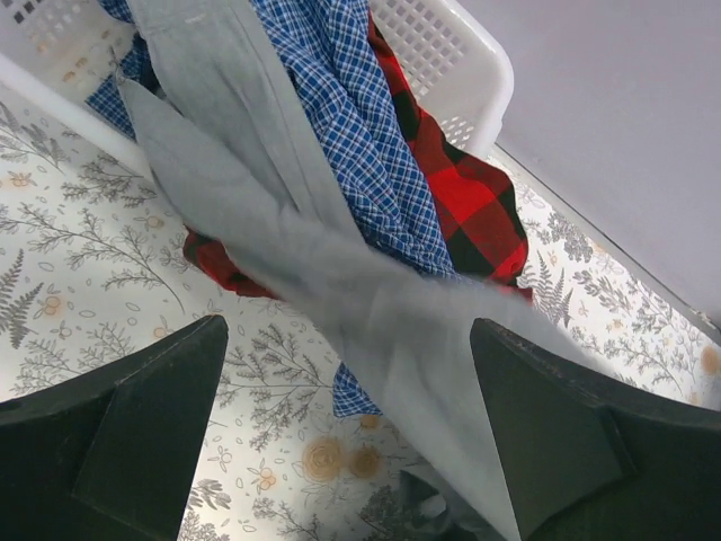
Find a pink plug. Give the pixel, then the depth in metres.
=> Not in frame
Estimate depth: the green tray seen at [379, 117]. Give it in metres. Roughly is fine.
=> Green tray not visible
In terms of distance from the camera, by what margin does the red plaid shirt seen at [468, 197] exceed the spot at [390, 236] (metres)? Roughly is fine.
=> 0.08
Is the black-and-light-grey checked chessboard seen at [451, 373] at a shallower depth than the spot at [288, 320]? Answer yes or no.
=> No black-and-light-grey checked chessboard in this image
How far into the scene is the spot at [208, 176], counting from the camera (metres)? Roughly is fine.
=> 0.22
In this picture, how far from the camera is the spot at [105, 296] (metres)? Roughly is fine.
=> 0.34
